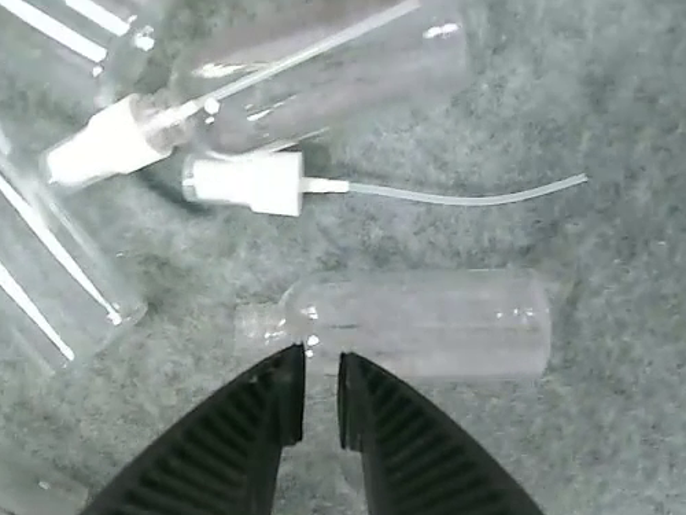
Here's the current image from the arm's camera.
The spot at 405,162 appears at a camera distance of 23.6 cm.
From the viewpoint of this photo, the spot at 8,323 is 25.0 cm away.
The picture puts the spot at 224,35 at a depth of 22.6 cm.
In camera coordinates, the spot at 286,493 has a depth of 26.8 cm.
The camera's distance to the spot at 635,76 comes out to 22.9 cm.
